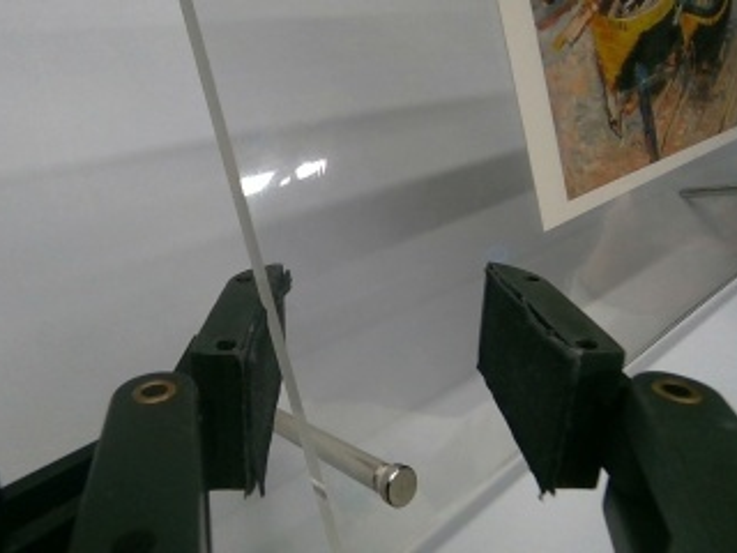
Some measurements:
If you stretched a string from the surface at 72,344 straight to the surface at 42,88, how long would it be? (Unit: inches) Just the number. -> 4.6
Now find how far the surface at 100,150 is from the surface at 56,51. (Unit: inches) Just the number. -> 2.8
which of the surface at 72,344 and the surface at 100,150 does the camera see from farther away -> surface at 100,150
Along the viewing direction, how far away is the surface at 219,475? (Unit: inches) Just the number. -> 2.8
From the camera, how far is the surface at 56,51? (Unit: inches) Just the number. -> 8.6
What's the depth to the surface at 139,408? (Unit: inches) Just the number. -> 2.5
